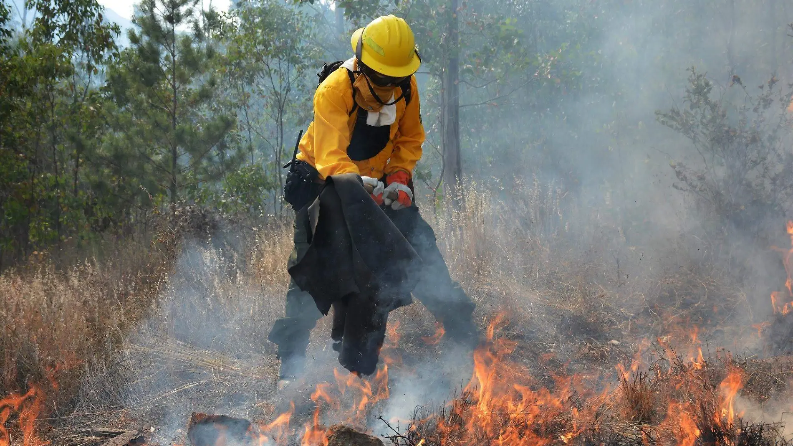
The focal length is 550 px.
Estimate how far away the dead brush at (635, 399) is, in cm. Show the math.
Edge pixels: (639, 371), (639, 422)
True span across the view ≈ 28.1 cm
Apparent span = 422 - 371 = 51 px
Distance from the camera = focal length · true span / apparent span = 550 · 28.1 / 51 = 303.0 cm
